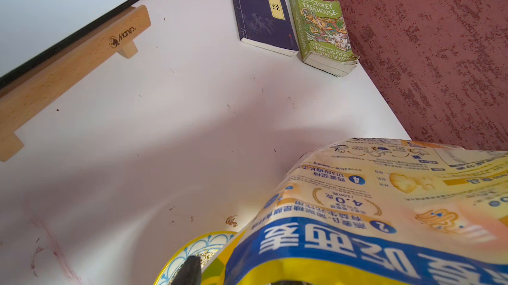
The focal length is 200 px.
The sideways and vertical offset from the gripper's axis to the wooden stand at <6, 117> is 0.162 metres to the left and 0.044 metres up.
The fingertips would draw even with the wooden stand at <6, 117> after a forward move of 0.073 metres.
